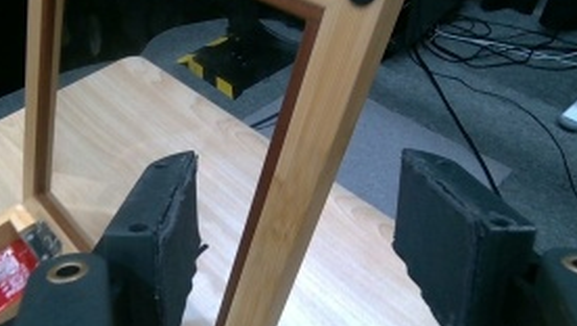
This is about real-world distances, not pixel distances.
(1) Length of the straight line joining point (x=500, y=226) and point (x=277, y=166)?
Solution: 3.8 inches
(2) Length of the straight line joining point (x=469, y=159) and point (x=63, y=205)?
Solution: 49.3 inches
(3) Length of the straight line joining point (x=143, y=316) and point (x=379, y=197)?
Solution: 47.9 inches
